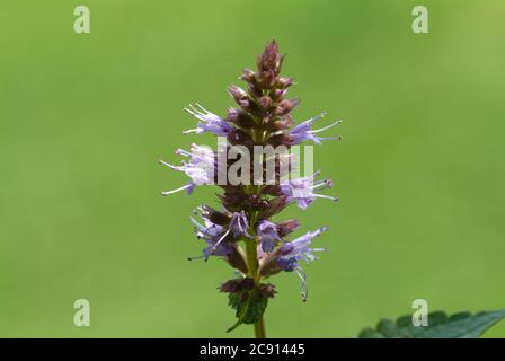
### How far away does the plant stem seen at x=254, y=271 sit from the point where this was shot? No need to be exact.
Its depth is about 22 cm.

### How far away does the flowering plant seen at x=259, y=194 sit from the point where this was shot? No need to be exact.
Its depth is about 21 cm.

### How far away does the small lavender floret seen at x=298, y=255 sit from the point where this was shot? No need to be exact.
Its depth is about 22 cm.

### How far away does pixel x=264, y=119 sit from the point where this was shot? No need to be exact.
Its depth is about 21 cm.

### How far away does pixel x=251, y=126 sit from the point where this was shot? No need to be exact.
Its depth is about 21 cm.

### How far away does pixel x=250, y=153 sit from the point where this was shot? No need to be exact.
Its depth is about 21 cm.

